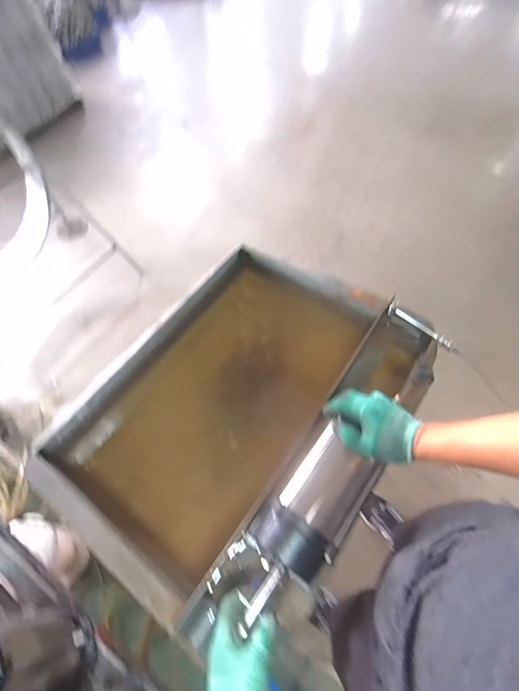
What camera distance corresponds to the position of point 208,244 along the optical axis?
2034 mm

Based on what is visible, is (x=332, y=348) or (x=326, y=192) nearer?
(x=332, y=348)

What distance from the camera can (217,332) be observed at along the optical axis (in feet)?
3.052

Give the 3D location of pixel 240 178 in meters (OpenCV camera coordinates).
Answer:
(-0.113, -0.982, 2.046)

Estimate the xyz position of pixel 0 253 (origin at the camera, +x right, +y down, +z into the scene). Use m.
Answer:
(-1.158, -0.413, 1.553)

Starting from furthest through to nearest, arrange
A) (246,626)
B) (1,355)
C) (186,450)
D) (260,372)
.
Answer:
1. (1,355)
2. (260,372)
3. (186,450)
4. (246,626)

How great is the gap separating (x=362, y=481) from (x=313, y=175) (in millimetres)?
1950

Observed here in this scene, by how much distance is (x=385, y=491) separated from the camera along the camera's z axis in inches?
50.30

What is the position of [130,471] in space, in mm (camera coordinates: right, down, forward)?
(-290, 284, 780)

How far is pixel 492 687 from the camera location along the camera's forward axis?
24.7 cm

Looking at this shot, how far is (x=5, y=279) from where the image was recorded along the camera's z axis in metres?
1.603

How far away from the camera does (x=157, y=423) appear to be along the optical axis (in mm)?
820

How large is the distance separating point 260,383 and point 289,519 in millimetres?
463

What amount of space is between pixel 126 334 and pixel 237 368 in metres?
1.028

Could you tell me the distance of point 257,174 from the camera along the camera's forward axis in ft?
6.597

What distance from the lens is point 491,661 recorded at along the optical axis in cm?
25.8

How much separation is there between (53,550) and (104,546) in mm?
836

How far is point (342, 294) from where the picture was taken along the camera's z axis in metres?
0.857

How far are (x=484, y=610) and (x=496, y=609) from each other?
0.013 metres

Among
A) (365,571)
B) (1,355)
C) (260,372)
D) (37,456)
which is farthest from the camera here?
(1,355)

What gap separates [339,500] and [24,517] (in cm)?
125.4

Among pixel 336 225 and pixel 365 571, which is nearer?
pixel 365 571

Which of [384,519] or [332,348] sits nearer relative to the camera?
[332,348]
